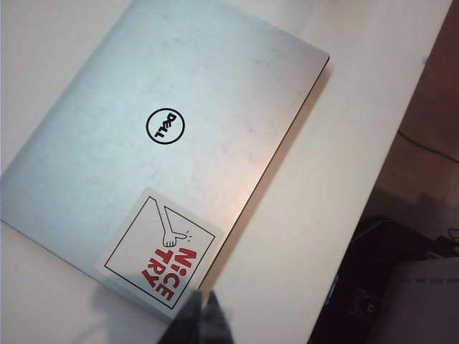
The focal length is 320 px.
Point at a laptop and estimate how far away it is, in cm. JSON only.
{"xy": [133, 182], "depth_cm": 32.6}
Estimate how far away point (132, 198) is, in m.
0.323
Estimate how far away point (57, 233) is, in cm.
31.4
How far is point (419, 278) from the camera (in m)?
0.744
